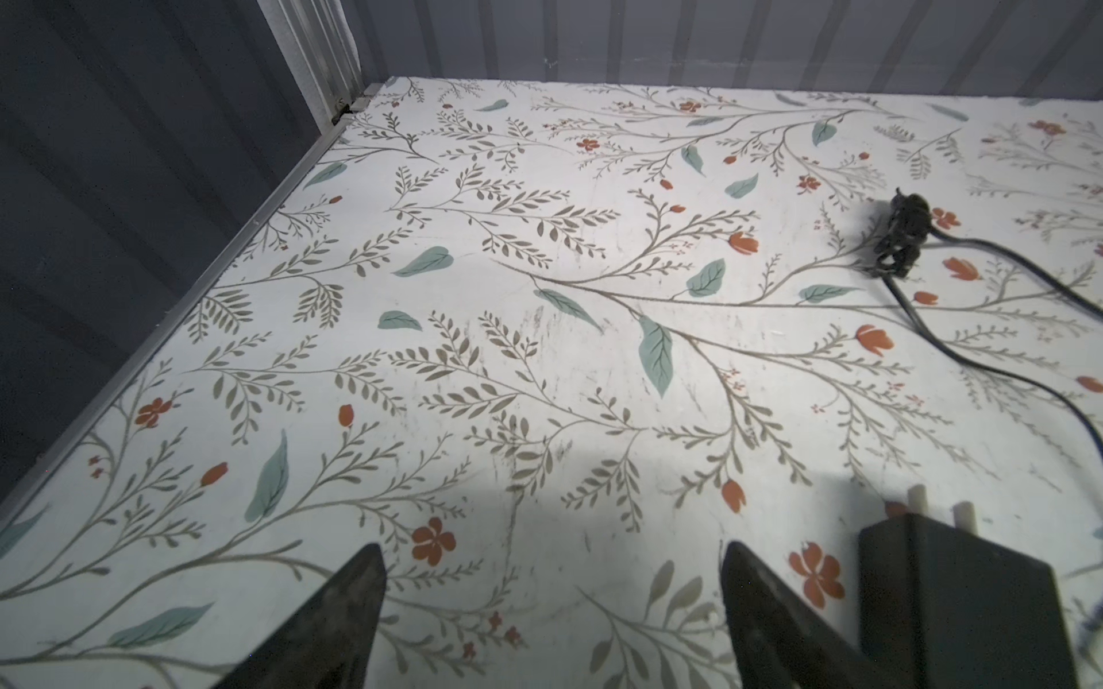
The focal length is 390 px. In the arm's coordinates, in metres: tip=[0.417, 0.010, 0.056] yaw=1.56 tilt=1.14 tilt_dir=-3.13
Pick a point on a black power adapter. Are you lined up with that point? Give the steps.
Black power adapter: pixel (955, 602)
Spot straight below the gripper: (554, 594)
Offset right in the picture ≈ 0.104 m
Offset up in the picture ≈ -0.007 m
Picture right, in the arm's axes = (cos(yaw), sin(yaw)) = (cos(1.56), sin(1.56)) = (0.011, 1.000)
Picture up, in the arm's axes = (-sin(yaw), cos(yaw)) = (-1.000, 0.011)
Move = offset right × picture right + offset up × picture up = 0.104 × (0.011, 1.000) + (-0.007) × (-1.000, 0.011) = (0.008, 0.104) m
New position = tip + move = (0.417, 0.010) + (0.008, 0.104) = (0.425, 0.114) m
Distance to move = √(0.008² + 0.104²) = 0.104 m
Lined up (within 0.02 m)? 0.104 ≥ 0.02, so no
